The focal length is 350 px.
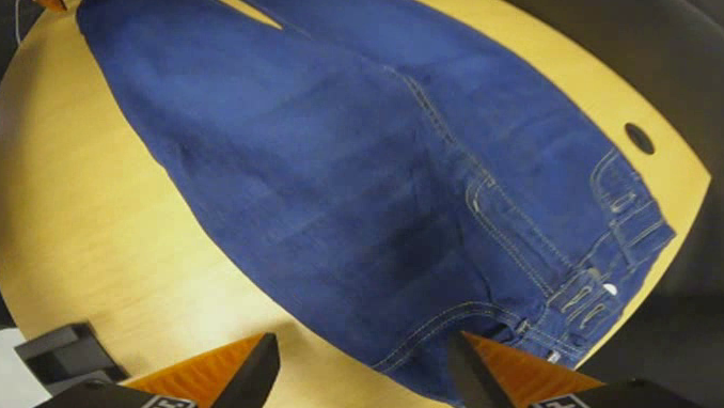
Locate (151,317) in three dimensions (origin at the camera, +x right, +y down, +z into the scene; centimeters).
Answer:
(-12.4, 7.5, 16.2)

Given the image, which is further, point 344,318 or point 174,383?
point 344,318

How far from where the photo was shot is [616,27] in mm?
305

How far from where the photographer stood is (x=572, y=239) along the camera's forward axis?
0.690ft

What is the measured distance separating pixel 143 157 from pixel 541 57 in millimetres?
414

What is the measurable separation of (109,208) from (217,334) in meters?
0.118

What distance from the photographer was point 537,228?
212 mm

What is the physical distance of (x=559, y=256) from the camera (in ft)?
0.665

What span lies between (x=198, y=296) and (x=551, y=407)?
18.0cm

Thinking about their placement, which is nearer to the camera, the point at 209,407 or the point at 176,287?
the point at 209,407

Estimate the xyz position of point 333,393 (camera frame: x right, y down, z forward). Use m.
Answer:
(-0.016, 0.122, 0.165)

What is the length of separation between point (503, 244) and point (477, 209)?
31 mm

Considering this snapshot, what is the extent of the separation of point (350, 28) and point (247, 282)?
255 millimetres

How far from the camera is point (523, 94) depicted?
0.870ft

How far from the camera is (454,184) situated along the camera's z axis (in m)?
0.220

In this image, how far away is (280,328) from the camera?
0.175m

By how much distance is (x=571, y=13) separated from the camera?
33.6 cm

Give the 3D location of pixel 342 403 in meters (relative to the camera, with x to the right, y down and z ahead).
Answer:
(-0.011, 0.129, 0.164)

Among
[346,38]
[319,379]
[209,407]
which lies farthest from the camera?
[346,38]

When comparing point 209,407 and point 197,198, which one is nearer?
point 209,407

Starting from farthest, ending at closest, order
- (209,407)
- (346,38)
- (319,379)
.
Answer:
(346,38) → (319,379) → (209,407)

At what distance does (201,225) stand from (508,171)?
0.209 m

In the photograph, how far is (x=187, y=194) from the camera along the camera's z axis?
0.191m
